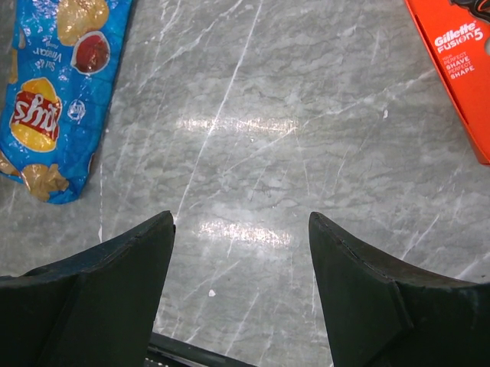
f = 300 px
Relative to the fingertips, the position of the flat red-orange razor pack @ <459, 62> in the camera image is higher.
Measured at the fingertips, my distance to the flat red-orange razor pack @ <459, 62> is 22.1 cm.
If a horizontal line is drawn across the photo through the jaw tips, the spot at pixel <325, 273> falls below it.
